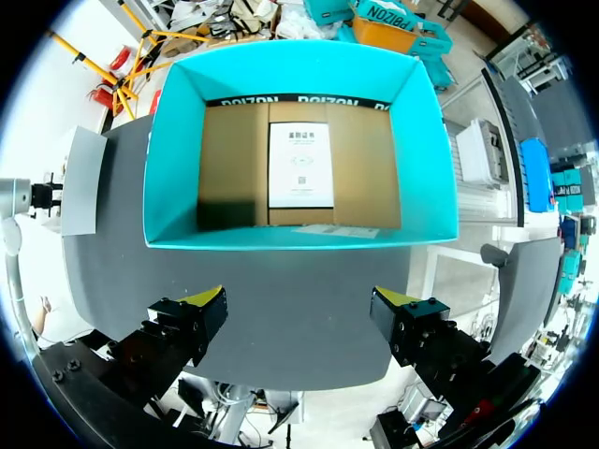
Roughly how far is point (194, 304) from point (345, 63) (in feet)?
1.132

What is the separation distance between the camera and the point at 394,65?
0.214 metres

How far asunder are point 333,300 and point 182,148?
385 mm

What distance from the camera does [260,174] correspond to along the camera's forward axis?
34.3 cm

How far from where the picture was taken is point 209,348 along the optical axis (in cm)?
34.9

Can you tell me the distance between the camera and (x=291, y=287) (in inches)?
13.80

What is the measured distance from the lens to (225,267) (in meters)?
0.348

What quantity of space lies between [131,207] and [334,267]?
48.2 centimetres

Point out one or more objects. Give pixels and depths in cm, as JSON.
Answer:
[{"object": "white printed label", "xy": [299, 165], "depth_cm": 34.5}]

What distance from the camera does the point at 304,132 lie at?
0.343 meters

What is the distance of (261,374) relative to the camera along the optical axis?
1.158ft

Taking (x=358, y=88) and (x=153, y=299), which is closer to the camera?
(x=358, y=88)

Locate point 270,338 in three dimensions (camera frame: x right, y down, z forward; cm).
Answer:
(-6.2, 23.7, 35.2)

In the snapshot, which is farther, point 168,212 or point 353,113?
point 353,113

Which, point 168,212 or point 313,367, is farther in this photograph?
point 313,367

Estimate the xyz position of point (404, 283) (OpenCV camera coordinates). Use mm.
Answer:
(214, 128, 356)

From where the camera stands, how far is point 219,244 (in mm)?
200

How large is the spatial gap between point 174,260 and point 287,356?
315 millimetres
